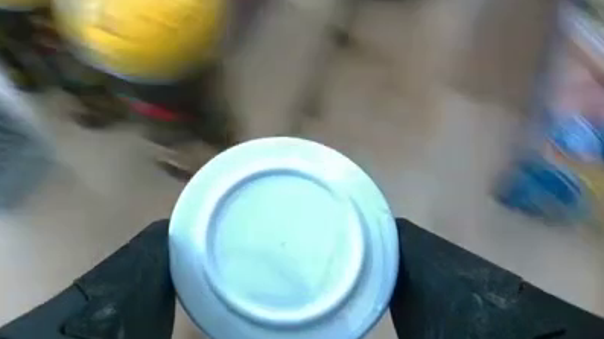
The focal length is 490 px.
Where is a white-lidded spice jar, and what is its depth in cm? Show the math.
Location: (283, 251)
Edge pixels: (200, 168), (366, 334)
Size in pixels = √((366 − 200)² + (334 − 168)²) = 235 px
Real size ≈ 4.6 cm
Depth = focal length × real size / size in pixels = 490 × 4.6 / 235 = 9.6 cm
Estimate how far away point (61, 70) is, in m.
0.218
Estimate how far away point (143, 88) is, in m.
0.168
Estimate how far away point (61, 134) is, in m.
0.271
